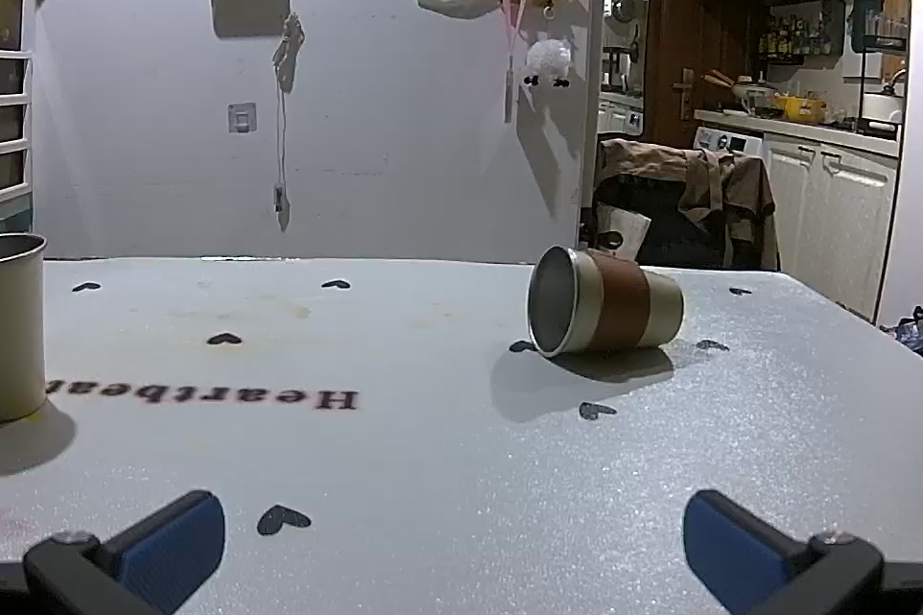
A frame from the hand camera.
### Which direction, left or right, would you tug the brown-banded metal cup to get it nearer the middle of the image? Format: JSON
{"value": "left"}

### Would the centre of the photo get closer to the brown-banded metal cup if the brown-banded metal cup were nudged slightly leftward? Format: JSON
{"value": "yes"}

